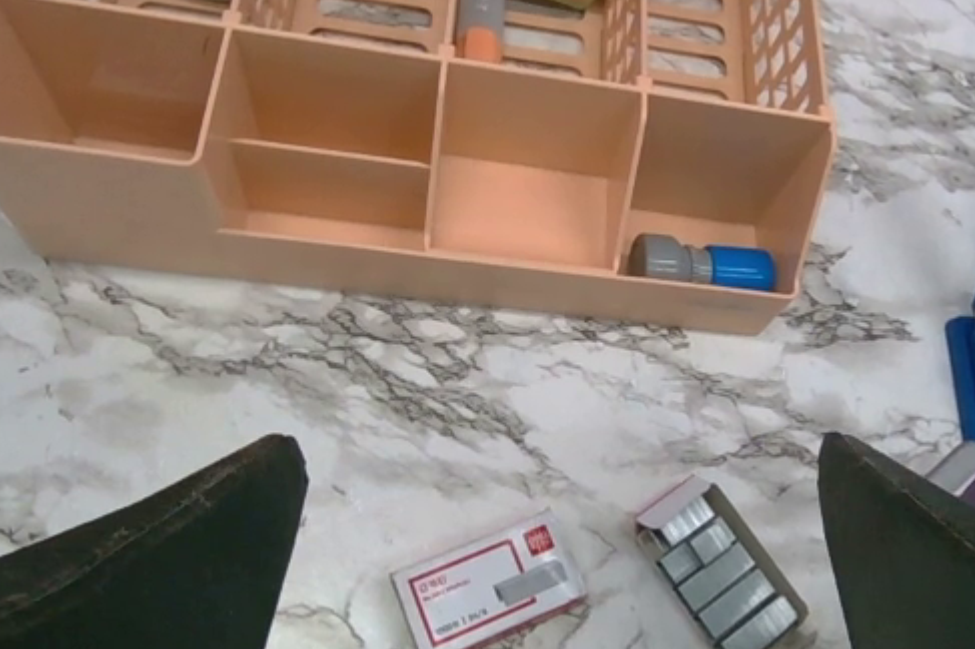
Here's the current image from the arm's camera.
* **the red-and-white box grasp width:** 3.7 centimetres
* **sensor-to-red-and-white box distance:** 33.5 centimetres
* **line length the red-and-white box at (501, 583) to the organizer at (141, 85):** 25.1 centimetres
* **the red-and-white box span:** 6.5 centimetres
